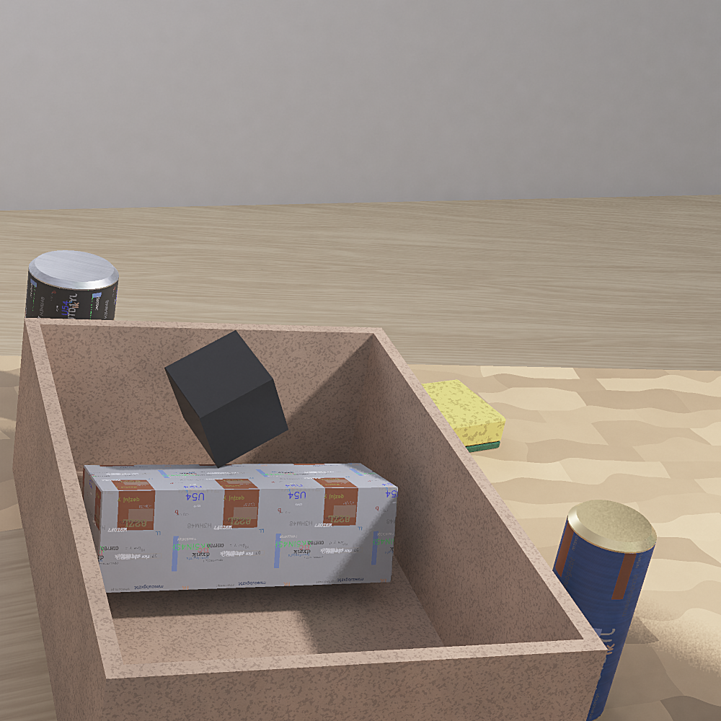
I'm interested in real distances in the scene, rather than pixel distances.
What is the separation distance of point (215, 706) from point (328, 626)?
0.783ft

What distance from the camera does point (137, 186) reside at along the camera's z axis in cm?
338.1

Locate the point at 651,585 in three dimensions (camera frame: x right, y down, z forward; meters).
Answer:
(0.210, 0.162, 1.027)

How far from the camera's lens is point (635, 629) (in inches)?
38.28

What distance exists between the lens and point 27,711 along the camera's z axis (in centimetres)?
79.2

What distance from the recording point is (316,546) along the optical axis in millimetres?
905

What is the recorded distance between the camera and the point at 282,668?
67.8 cm

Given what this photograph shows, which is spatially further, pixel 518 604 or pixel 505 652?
pixel 518 604

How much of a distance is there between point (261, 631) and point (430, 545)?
12.7 cm

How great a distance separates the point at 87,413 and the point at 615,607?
39.9cm

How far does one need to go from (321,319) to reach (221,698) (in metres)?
2.343

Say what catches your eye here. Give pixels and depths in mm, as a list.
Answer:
- box (239, 525): 886 mm

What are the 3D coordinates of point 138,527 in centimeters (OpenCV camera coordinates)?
(-13.5, 10.1, 86.4)

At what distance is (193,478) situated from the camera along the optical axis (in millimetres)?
903

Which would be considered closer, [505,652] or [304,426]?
[505,652]

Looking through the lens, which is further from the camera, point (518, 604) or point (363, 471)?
point (363, 471)

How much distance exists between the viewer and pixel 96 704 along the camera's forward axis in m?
0.672

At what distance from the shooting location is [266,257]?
10.705 feet
